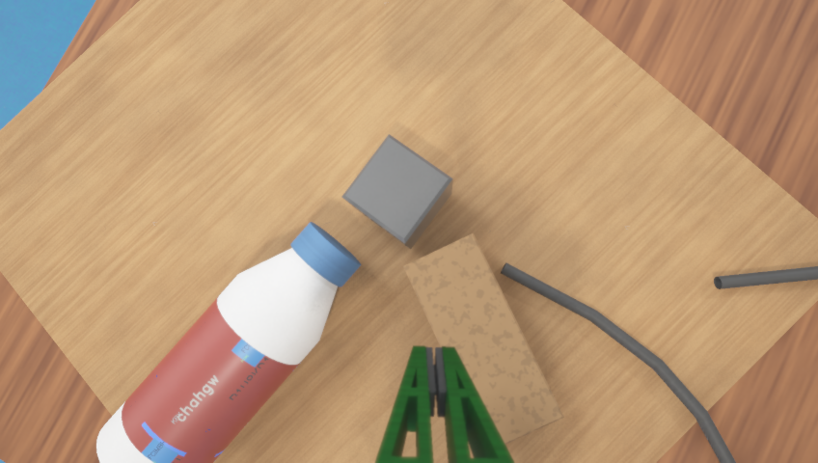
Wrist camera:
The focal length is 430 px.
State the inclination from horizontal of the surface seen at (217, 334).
Roughly 16°
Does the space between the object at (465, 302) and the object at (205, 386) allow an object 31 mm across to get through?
No
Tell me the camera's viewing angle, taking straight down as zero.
Roughly 8°
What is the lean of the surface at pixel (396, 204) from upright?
Roughly 90°
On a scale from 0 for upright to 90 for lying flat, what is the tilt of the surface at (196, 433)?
Roughly 55°
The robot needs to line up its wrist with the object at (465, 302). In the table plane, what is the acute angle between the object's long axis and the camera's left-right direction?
Roughly 65°
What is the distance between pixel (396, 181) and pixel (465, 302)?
Roughly 59 mm
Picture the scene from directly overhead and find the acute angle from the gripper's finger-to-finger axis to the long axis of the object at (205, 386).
Roughly 50°
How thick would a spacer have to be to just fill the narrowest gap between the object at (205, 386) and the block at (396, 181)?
Roughly 18 mm
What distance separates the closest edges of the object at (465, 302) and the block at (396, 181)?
Roughly 8 mm
